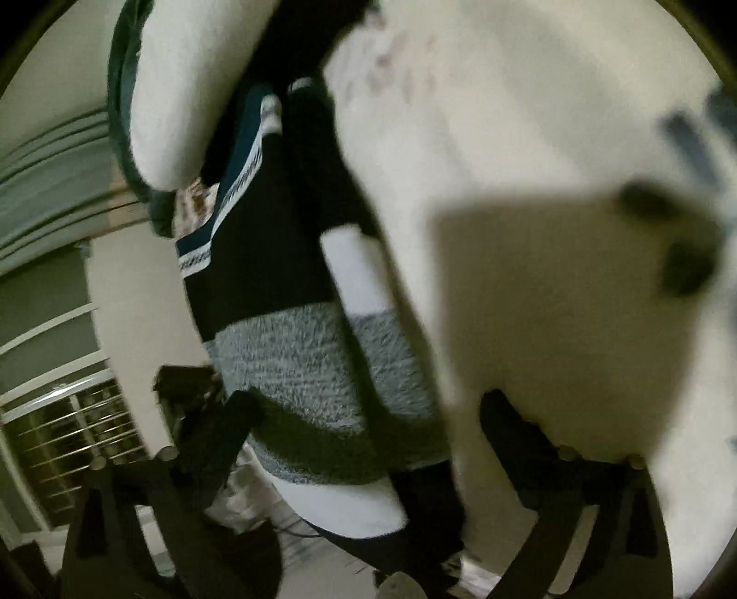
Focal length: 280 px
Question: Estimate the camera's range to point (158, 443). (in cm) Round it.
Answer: 101 centimetres, roughly.

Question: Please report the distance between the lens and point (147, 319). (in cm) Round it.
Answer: Point (147, 319) sits about 106 centimetres away.

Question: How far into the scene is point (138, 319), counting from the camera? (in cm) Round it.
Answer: Maybe 104 centimetres.

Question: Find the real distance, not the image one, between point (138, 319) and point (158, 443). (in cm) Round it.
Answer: approx 62 centimetres

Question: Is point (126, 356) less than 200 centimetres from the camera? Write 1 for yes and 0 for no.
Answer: 1

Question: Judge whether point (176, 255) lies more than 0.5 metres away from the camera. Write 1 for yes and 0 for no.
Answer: 1

